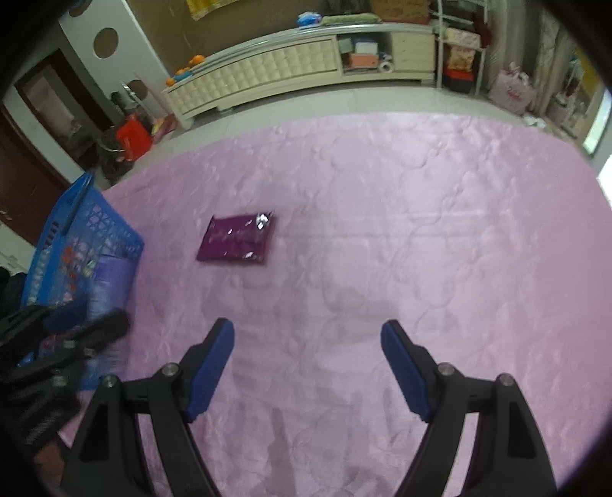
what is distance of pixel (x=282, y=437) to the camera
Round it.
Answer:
I'd say 0.13 metres.
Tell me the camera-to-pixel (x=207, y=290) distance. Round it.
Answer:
It's roughly 0.20 metres from the lens.
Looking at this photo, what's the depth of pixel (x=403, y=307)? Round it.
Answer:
It's 0.15 metres away.
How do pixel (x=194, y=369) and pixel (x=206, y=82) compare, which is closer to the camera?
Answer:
Pixel (x=194, y=369) is closer to the camera.
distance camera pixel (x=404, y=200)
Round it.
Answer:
0.19 metres from the camera.
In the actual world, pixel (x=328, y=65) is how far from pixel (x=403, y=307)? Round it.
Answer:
Approximately 1.34 metres.
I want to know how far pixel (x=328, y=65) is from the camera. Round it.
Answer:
Somewhere near 0.93 metres.
